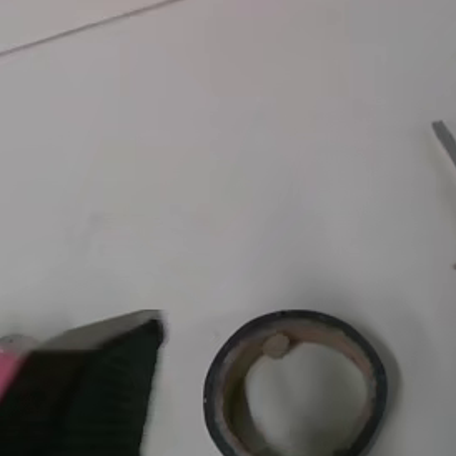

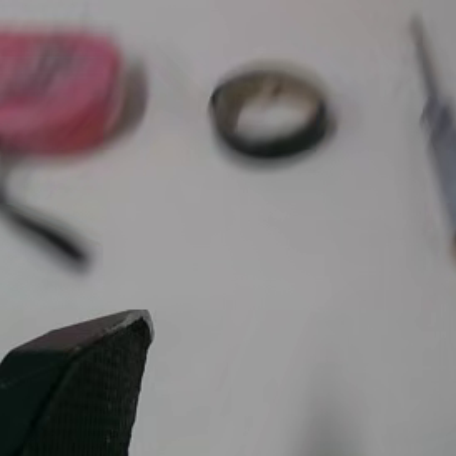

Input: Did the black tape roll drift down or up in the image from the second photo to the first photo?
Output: down
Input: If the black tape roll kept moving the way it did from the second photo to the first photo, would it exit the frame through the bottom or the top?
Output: the bottom
